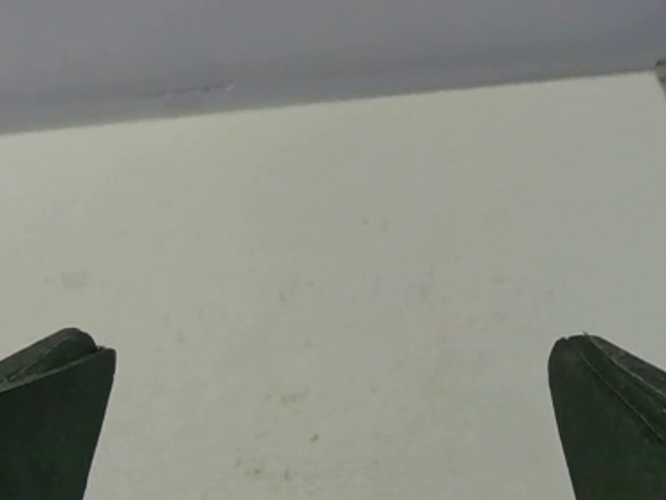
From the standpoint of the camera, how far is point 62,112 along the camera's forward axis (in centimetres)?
80.0

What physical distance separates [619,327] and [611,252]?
0.231 feet

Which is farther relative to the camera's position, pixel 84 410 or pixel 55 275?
pixel 55 275

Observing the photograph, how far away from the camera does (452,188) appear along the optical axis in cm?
63.4

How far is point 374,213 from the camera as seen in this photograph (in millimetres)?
624

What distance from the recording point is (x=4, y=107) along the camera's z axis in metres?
0.808

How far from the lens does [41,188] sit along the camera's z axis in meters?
0.701

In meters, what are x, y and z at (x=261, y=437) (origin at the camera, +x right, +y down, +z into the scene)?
(-0.045, 0.119, 0.492)

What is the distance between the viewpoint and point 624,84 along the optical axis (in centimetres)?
70.3

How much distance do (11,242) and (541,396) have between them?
449 millimetres

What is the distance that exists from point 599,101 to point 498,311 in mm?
264

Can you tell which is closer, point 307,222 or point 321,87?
point 307,222

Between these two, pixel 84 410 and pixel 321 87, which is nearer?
pixel 84 410

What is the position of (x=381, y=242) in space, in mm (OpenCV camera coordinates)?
(38, -6, 600)

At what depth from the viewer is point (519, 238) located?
585 mm

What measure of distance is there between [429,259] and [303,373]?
0.437ft

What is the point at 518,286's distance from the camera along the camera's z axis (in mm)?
552

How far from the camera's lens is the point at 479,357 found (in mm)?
514

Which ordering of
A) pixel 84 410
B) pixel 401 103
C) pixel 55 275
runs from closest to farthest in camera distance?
pixel 84 410 < pixel 55 275 < pixel 401 103

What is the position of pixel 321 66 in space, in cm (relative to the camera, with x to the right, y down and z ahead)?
(-1.1, -18.3, 76.9)

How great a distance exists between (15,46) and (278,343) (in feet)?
1.434

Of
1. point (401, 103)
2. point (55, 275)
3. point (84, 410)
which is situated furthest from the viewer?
point (401, 103)

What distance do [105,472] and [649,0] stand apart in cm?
61.5
